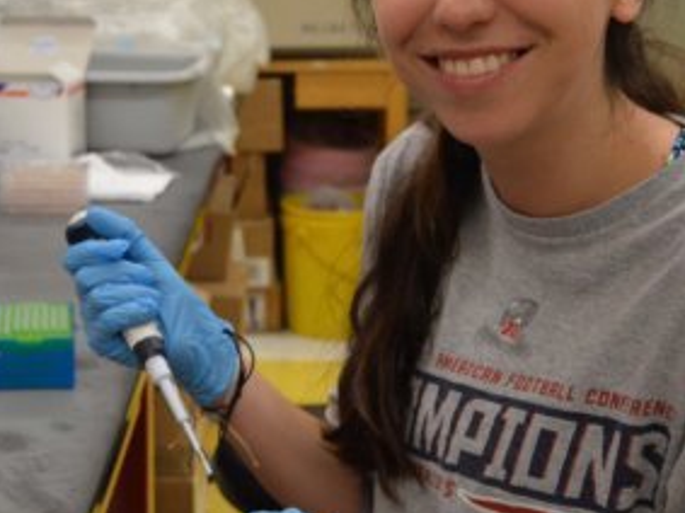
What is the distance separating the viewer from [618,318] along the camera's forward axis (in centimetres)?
115

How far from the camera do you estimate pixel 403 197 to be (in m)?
1.37

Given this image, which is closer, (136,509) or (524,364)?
(524,364)

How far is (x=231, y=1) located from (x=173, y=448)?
1.39m

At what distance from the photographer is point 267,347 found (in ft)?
12.9

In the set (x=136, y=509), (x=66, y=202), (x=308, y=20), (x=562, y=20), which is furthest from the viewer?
(x=308, y=20)

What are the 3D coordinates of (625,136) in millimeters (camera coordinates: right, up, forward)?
(228, 97, 1197)

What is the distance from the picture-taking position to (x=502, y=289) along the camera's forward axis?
1248 millimetres

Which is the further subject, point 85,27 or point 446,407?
point 85,27

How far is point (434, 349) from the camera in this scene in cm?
129

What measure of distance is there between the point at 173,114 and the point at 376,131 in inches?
60.8

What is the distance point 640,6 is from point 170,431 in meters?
1.03

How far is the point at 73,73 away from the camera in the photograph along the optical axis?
242 cm

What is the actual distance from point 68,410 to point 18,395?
2.6 inches

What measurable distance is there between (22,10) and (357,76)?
121 centimetres

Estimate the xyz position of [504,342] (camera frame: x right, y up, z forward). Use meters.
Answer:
(0.13, -0.07, 1.22)

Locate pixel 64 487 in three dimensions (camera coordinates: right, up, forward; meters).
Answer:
(-0.24, -0.20, 1.21)

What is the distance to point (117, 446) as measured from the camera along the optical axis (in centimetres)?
135

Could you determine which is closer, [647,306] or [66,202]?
[647,306]

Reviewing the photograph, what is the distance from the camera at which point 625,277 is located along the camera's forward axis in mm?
1157

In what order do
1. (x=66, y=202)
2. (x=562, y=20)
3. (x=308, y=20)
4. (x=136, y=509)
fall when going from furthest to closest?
(x=308, y=20), (x=66, y=202), (x=136, y=509), (x=562, y=20)

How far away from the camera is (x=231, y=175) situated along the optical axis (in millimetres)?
3479

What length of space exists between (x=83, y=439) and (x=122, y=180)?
40.9 inches
